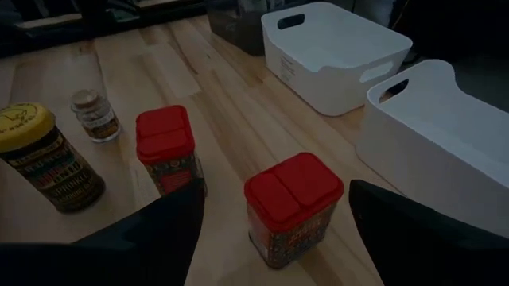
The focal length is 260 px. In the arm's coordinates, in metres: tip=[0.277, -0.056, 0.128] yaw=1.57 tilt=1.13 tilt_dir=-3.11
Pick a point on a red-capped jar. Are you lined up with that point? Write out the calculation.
Red-capped jar: pixel (293, 208)
Spot straight below the gripper: below the picture
Error right in the picture: about 0.011 m
Error up in the picture: about 0.026 m
Picture right, in the arm's axes = (cos(yaw), sin(yaw)) = (cos(1.57), sin(1.57)) = (0.001, 1.000)
Picture up, in the arm's axes = (-sin(yaw), cos(yaw)) = (-1.000, 0.001)
Move = error right * picture right + error up * picture up = 0.011 * (0.001, 1.000) + 0.026 * (-1.000, 0.001) = (-0.026, 0.011) m
Target = tip + move = (0.277, -0.056) + (-0.026, 0.011) = (0.251, -0.045) m
Length of the move = sqrt((-0.026)^2 + 0.011^2) = 0.028 m
Lined up (within 0.02 m)? 0.028 >= 0.02, so no
